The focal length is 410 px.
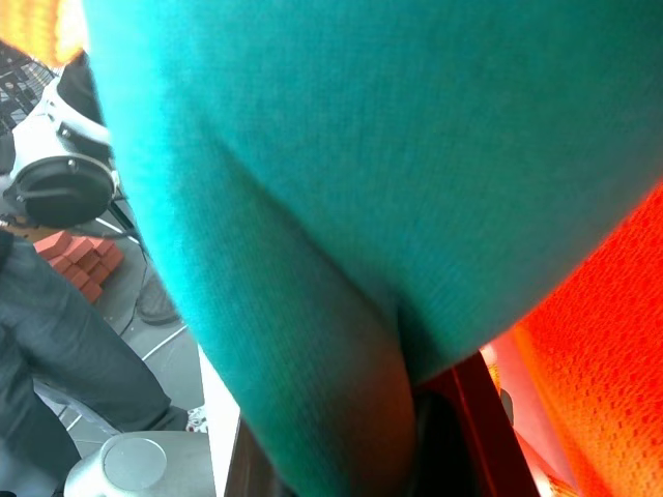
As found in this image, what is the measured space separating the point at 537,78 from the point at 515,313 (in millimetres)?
33

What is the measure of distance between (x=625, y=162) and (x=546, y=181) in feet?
0.040

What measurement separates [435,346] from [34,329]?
0.823 meters

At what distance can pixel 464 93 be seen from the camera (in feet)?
0.160

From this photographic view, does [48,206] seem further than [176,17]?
Yes

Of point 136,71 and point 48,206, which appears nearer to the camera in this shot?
point 136,71

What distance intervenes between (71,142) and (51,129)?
0.050 feet

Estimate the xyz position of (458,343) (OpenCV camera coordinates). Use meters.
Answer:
(0.020, 0.014, 0.061)

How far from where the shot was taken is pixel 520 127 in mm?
51

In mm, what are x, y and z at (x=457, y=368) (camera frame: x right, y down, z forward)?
(21, 19, 64)

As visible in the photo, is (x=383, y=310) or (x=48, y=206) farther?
(x=48, y=206)

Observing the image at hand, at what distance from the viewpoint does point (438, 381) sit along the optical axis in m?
0.063

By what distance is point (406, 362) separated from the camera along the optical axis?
0.203 feet

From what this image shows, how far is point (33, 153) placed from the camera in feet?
0.853

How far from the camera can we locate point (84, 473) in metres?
0.340

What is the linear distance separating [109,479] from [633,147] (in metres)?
0.405

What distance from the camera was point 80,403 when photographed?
0.796 metres

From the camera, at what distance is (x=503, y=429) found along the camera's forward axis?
2.39 inches

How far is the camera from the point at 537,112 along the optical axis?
0.050 metres

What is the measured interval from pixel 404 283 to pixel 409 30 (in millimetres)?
31

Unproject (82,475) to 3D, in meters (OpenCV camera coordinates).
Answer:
(-0.205, 0.192, 0.341)
